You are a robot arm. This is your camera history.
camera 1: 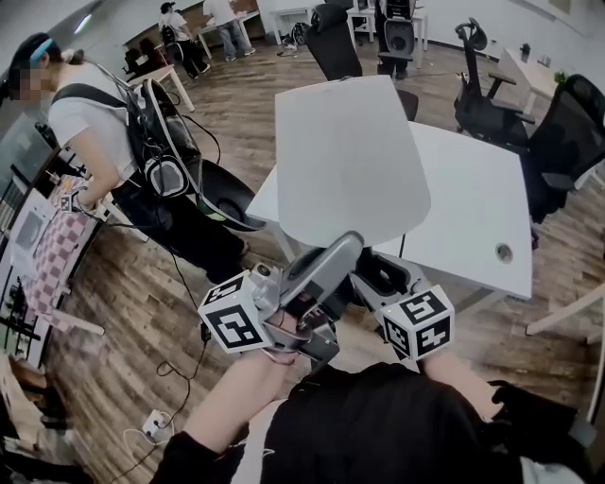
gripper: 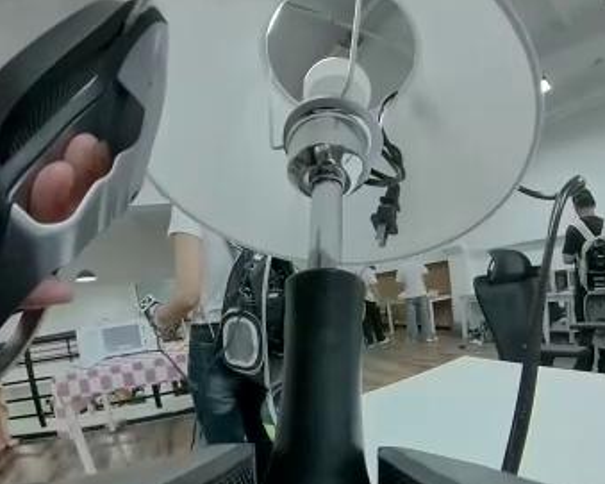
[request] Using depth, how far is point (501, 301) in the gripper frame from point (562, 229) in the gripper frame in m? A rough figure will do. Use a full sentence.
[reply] Point (562, 229) in the gripper frame lies at a distance from point (501, 301) in the gripper frame of about 3.2 metres.
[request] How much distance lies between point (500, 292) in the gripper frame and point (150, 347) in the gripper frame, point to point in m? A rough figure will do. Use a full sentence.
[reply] Point (500, 292) in the gripper frame and point (150, 347) in the gripper frame are 2.3 metres apart.
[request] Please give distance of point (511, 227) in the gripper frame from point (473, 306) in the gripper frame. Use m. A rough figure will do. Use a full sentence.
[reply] The distance of point (511, 227) in the gripper frame from point (473, 306) in the gripper frame is about 1.5 metres.
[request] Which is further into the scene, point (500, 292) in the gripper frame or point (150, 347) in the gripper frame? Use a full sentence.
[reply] Depth comparison of point (500, 292) in the gripper frame and point (150, 347) in the gripper frame: the farther is point (150, 347) in the gripper frame.
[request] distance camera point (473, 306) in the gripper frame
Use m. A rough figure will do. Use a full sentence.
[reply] From where the picture was taken, point (473, 306) in the gripper frame is about 4.2 metres away.
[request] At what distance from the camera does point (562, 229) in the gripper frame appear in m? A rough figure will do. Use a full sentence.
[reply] The camera is separated from point (562, 229) in the gripper frame by 2.9 metres.
